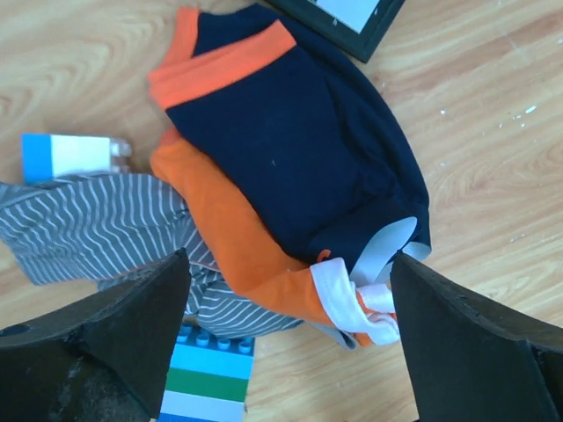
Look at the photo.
Query: What is the distance between the camera and pixel column 285, row 135 in cm? Digits only.
Result: 24.9
Query: Say the depth of pixel column 64, row 395. [cm] Digits only.
Result: 6.8
Query: Work out how far pixel column 516, row 265 is from the camera's viewpoint. [cm] Digits only.
Result: 30.7
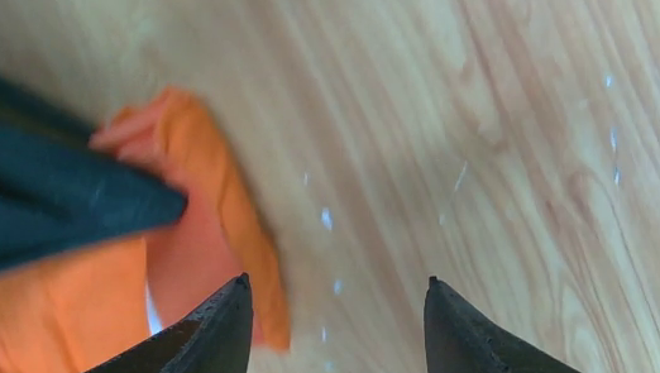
Query: What is the distance between the camera and pixel column 481, row 264 in cm? Digits only.
Result: 17.9
Query: Say the depth of pixel column 283, row 347. [cm] Digits only.
Result: 20.9
Query: Work out how far pixel column 285, row 80 is from the camera's viewpoint. [cm] Digits only.
Result: 18.5
